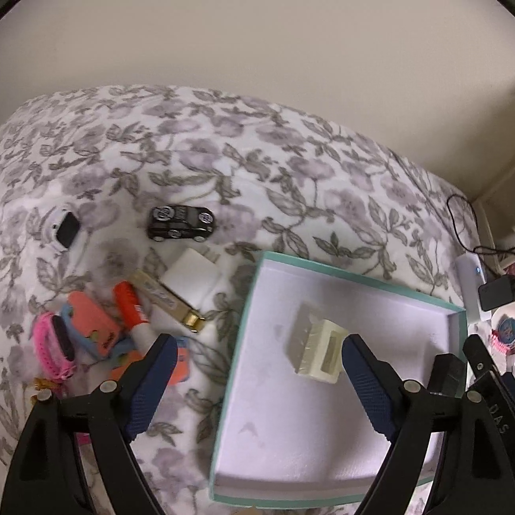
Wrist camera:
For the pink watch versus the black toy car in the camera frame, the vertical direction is down.
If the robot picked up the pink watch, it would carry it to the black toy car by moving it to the right in the frame.
